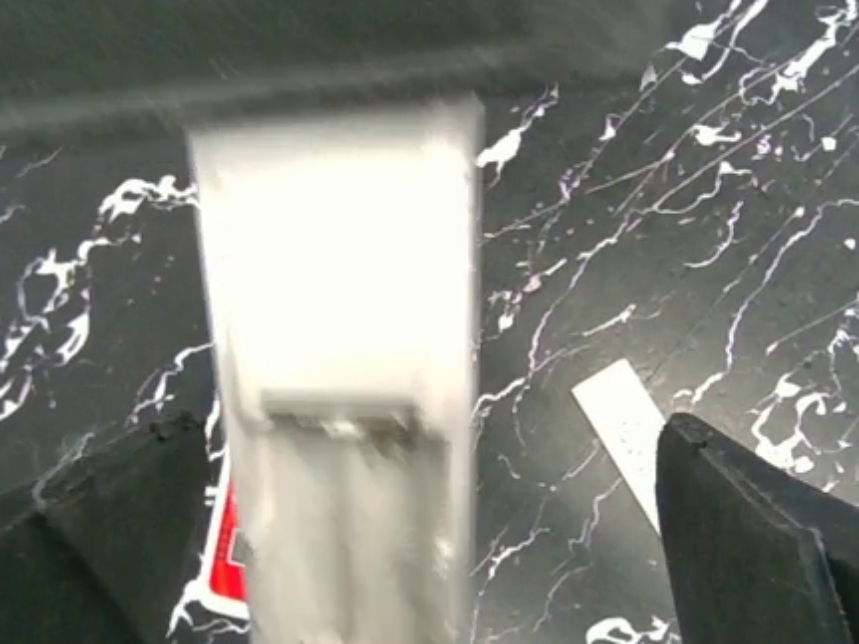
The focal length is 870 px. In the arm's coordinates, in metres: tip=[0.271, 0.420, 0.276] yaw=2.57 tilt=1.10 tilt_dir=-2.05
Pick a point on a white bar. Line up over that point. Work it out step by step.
White bar: at (335, 192)
Going straight down, the gripper lands at: (424, 431)
Gap right in the picture: about 0.005 m (measured parallel to the ground, though from here the point appears left of the landing spot)
Gap up in the picture: about 0.019 m
Picture right, in the arm's axes = (cos(yaw), sin(yaw)) = (cos(2.57), sin(2.57)) = (-0.841, 0.541)
Picture up, in the arm's axes = (-sin(yaw), cos(yaw)) = (-0.541, -0.841)
Move = gap right * picture right + gap up * picture up = 0.005 * (-0.841, 0.541) + 0.019 * (-0.541, -0.841) = (-0.014, -0.013) m
Goal = tip + move = (0.271, 0.420) + (-0.014, -0.013) = (0.257, 0.407) m
Distance to move = sqrt((-0.014)^2 + (-0.013)^2) = 0.019 m
Lined up before the move (within 0.02 m)? 0.019 < 0.02, so yes
